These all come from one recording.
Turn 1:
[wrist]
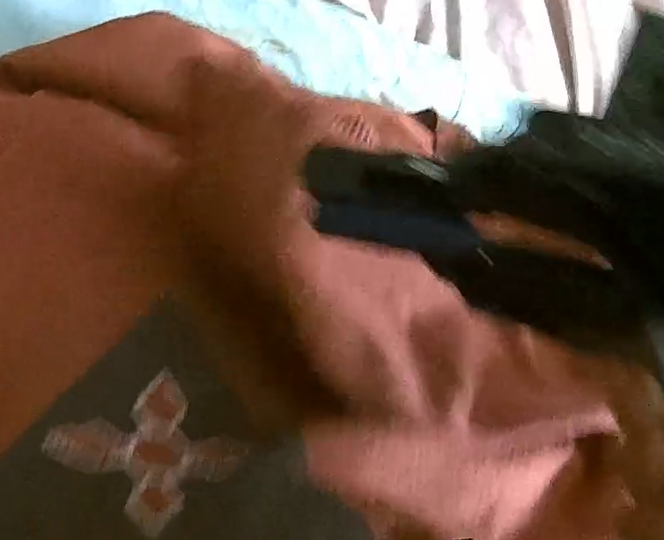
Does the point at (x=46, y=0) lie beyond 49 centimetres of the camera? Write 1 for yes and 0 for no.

0

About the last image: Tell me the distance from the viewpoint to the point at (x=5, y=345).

15.8 centimetres

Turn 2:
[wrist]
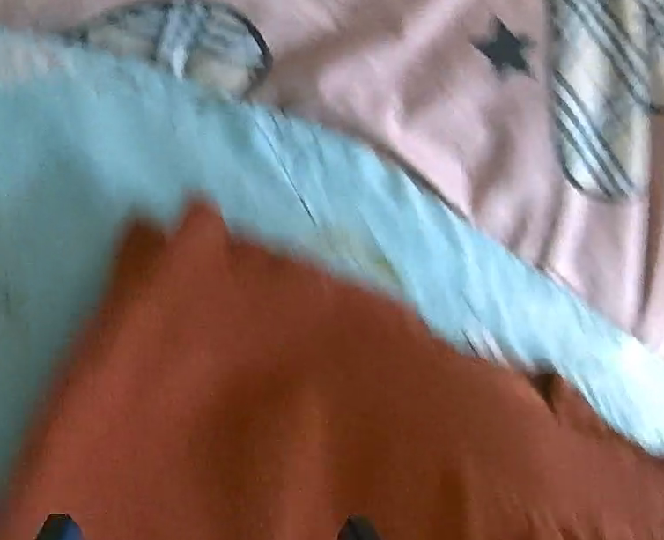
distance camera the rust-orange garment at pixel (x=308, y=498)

18.7 centimetres

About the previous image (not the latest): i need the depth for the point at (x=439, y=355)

23.5 centimetres

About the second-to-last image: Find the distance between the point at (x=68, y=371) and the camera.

16.6 centimetres

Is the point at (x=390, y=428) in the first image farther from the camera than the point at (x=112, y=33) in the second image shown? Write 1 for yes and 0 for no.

0

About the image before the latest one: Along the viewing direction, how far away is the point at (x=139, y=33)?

25.9 centimetres

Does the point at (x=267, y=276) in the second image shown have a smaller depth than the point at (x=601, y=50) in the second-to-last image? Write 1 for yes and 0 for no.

1

